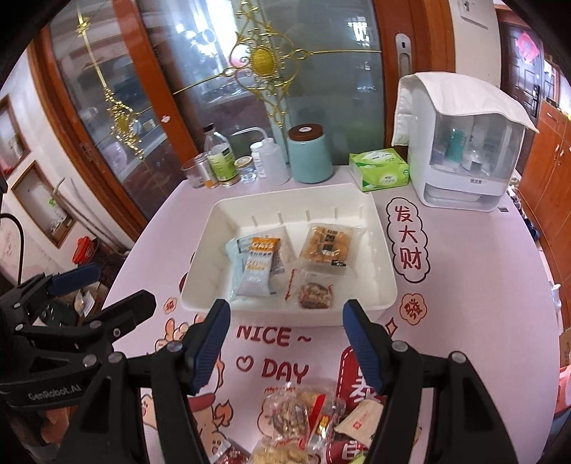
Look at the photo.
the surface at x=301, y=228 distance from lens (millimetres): 462
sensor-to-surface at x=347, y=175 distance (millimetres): 551
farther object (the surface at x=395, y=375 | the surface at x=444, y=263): surface at x=444, y=263
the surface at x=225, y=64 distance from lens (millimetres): 416
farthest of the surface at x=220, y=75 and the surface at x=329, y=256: surface at x=220, y=75
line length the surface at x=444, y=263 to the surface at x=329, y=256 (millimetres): 233
